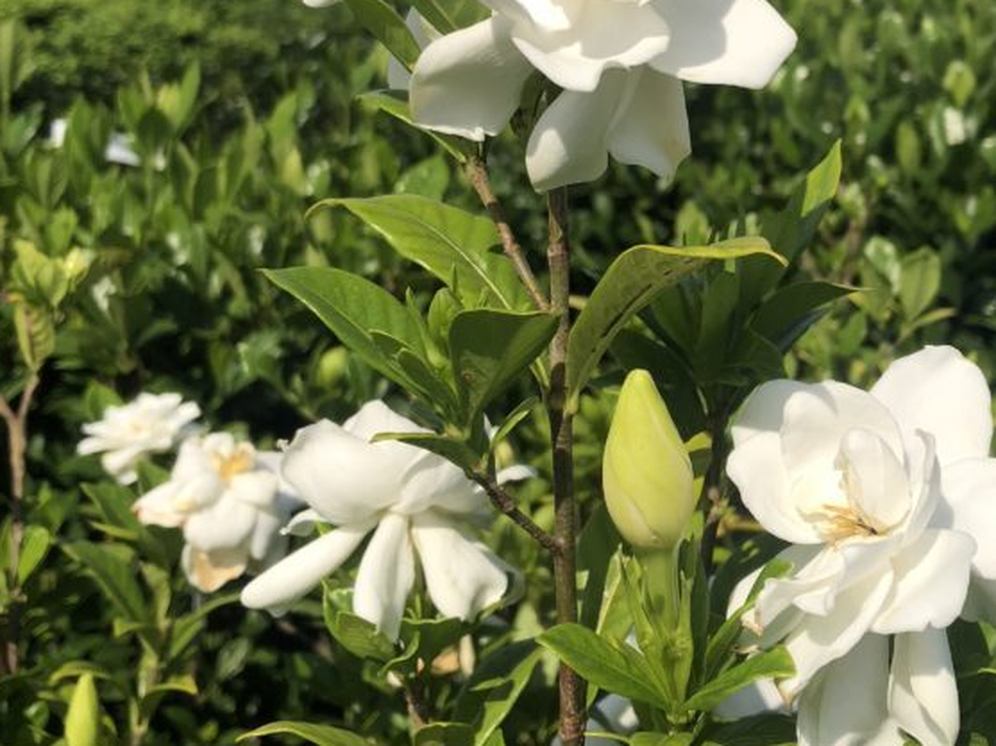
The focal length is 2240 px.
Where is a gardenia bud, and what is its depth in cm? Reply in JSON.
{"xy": [646, 469], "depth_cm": 60.8}
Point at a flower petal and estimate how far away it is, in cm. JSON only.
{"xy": [925, 693], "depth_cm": 59.6}
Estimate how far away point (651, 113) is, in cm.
60.4
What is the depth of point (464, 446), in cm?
63.3
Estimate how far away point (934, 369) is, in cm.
65.1
